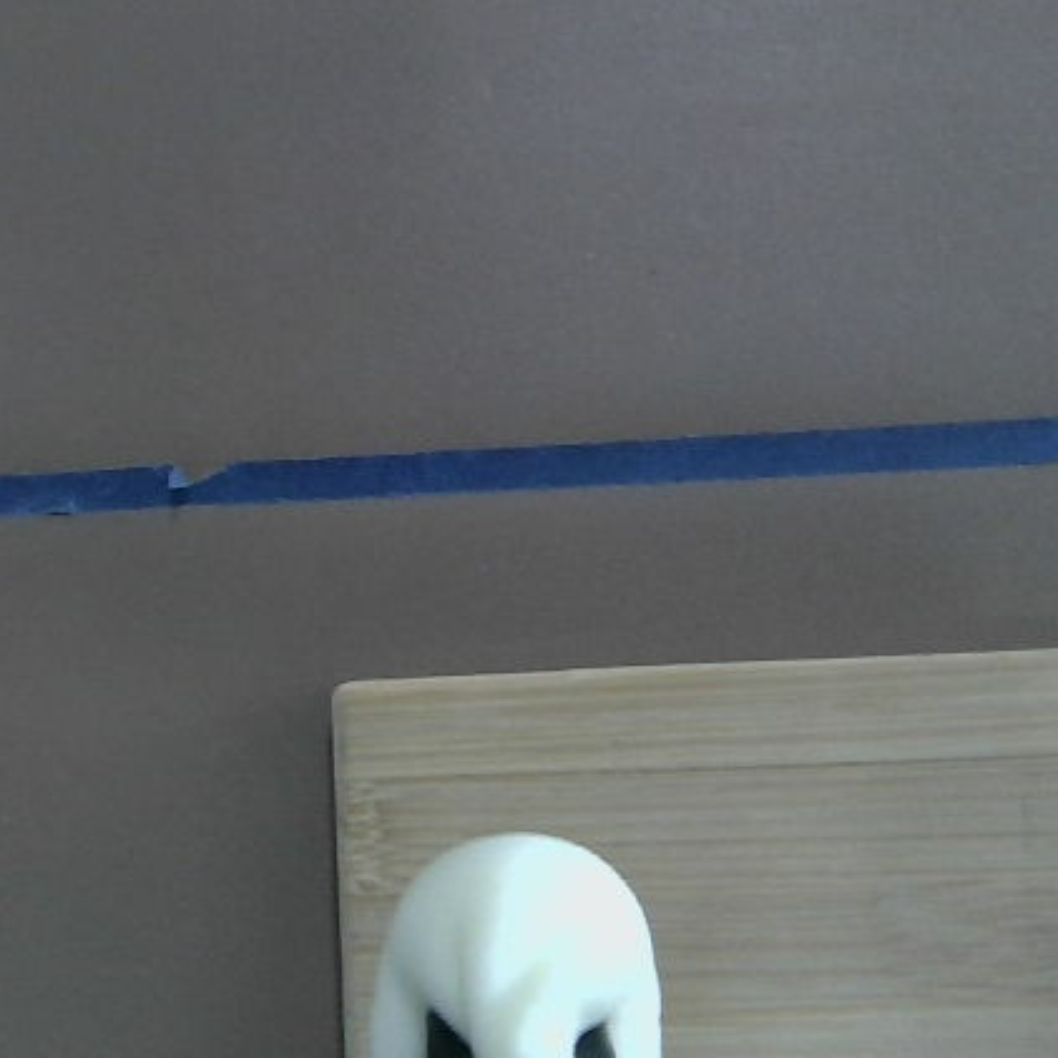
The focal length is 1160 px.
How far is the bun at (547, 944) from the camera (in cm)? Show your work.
Physical size ≈ 3.4 cm
Edge pixels: (383, 944), (652, 944)
Apparent size = 652 - 383 = 269 px
Depth = focal length * physical size / apparent size = 1160 * 3.4 / 269 = 14.7 cm
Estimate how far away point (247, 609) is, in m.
0.268
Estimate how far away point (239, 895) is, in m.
0.259
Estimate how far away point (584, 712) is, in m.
0.240
